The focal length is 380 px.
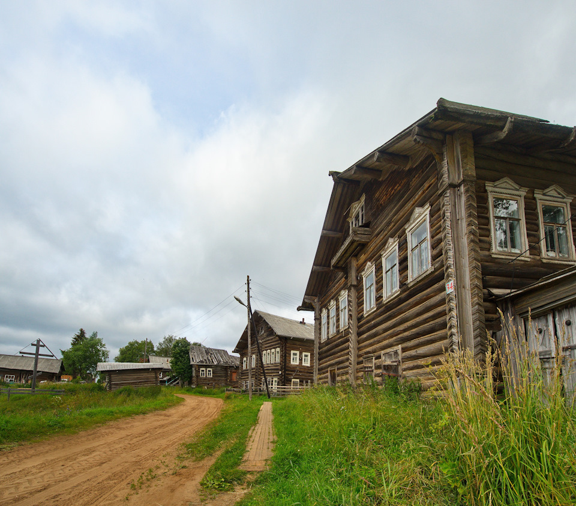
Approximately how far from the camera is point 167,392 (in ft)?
118

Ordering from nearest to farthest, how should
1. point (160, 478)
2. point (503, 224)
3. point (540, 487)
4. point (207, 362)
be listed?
point (540, 487), point (160, 478), point (503, 224), point (207, 362)

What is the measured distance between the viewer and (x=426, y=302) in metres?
8.38

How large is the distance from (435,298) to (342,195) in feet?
26.4

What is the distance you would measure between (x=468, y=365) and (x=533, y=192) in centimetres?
629

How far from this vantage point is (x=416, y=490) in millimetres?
3633

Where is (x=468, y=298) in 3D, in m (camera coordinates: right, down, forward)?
(3.28, 0.82, 6.94)

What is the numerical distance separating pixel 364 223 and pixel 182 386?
45805 mm

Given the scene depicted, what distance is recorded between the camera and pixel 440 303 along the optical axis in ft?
25.3

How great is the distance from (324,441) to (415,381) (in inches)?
125

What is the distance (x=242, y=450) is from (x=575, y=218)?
8.50m

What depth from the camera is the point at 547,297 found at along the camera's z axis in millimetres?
5844

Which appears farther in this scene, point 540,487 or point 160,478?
point 160,478

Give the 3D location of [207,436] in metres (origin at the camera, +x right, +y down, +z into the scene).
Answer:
(-2.21, 5.07, 10.55)

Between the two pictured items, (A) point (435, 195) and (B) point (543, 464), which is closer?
(B) point (543, 464)

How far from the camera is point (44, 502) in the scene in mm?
5270

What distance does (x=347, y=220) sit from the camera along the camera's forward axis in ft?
51.9

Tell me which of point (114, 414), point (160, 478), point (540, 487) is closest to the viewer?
point (540, 487)

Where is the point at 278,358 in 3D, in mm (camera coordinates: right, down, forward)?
(-904, 9612, 34844)

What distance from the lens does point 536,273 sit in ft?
24.6

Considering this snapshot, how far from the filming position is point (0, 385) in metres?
40.8

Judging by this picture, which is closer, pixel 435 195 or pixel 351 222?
pixel 435 195

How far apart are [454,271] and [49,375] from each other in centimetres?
7663
